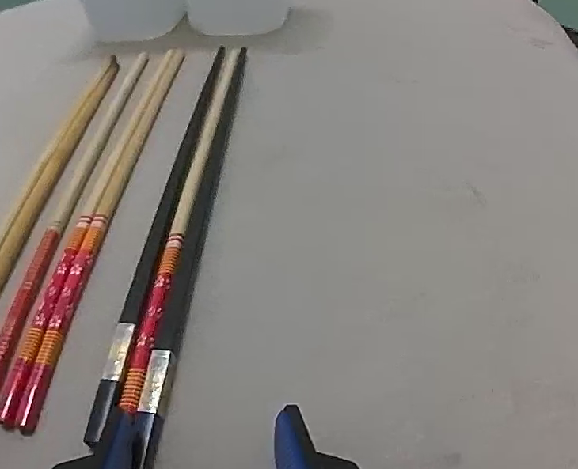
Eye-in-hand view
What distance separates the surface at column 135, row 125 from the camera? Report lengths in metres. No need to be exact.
0.23
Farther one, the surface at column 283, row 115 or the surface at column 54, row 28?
surface at column 54, row 28
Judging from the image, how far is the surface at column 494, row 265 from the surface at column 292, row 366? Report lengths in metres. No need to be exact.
0.08
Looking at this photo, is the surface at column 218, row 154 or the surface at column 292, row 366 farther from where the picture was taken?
surface at column 218, row 154
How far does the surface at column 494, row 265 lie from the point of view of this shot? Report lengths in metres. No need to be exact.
0.16
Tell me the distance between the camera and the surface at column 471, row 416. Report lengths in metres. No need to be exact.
0.12
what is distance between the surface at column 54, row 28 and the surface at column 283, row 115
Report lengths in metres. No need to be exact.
0.27
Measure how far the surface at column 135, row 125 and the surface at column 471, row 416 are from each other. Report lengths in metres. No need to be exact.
0.19
